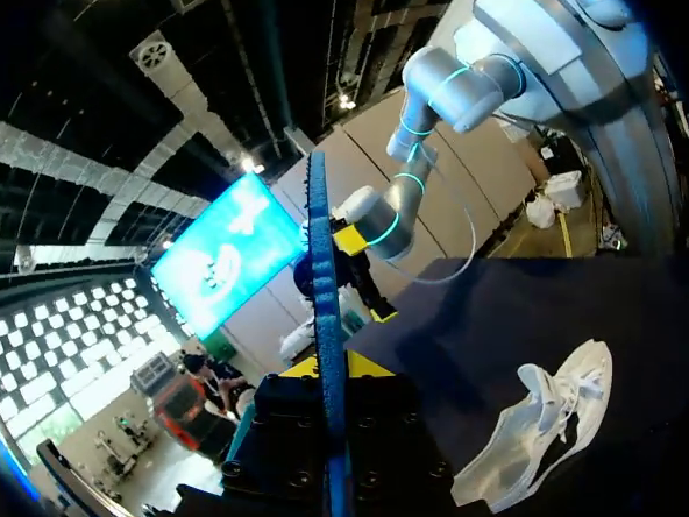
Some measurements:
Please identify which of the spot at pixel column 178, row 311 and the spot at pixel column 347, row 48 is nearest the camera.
Looks like the spot at pixel column 178, row 311.
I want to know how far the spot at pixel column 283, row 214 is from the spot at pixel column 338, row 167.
About 0.91 m apart.
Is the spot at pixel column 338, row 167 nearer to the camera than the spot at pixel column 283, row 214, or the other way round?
the spot at pixel column 283, row 214
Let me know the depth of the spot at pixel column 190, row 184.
Looks like 5.16 m.
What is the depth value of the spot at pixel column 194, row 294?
Around 1.41 m.
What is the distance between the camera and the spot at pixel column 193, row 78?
It's about 2.89 m away.
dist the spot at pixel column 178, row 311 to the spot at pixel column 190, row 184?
5.20 m
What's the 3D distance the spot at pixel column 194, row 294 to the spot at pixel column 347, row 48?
Best guess: 5.83 m.
